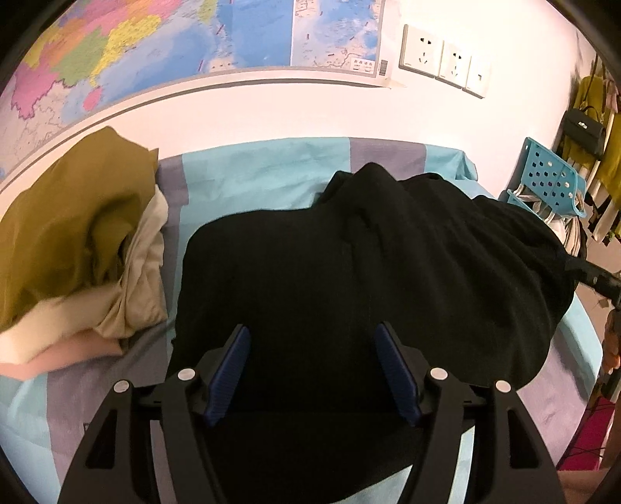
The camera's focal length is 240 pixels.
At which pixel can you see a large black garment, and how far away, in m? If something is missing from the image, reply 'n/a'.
(369,264), 0.160 m
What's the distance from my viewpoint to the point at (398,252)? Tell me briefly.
Looks like 0.162 m.
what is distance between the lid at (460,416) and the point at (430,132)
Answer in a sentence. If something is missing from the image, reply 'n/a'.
n/a
